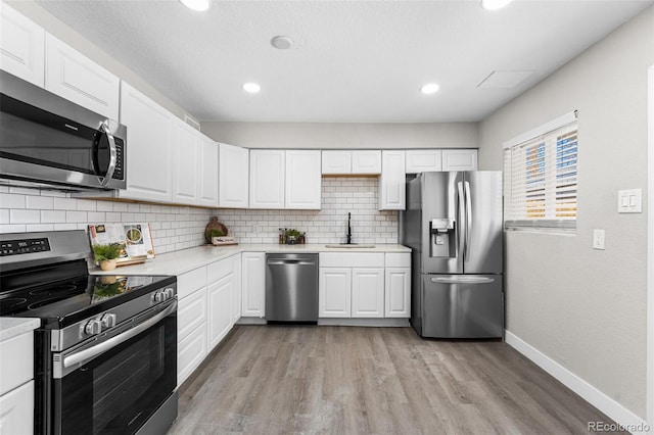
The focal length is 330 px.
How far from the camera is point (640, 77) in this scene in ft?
6.14

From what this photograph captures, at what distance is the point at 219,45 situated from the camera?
2240mm

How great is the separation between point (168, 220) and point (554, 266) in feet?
11.4

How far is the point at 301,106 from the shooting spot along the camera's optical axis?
3.46m

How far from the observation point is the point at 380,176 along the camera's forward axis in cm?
411

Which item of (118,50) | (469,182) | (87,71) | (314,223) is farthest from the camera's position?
(314,223)

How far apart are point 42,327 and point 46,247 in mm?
823

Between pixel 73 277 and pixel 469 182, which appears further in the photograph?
pixel 469 182

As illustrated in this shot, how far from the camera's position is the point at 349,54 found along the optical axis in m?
2.35

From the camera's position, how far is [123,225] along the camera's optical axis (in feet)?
8.17

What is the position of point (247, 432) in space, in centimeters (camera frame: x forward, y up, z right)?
(191, -125, -46)

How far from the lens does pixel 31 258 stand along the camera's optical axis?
1.64 meters

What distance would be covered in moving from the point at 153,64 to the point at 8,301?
6.35ft

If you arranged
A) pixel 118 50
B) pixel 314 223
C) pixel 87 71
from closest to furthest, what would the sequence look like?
1. pixel 87 71
2. pixel 118 50
3. pixel 314 223

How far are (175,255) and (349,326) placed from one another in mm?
2057

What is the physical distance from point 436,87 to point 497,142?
3.69 ft

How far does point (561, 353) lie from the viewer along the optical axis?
2.52 meters

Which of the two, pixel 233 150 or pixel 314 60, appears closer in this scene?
pixel 314 60

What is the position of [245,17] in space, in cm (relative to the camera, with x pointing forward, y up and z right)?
(194, 118, -48)

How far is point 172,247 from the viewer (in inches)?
130

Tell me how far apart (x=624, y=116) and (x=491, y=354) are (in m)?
2.18

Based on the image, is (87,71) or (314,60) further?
(314,60)

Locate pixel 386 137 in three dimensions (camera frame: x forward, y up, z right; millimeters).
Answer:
(4035, 990, 738)
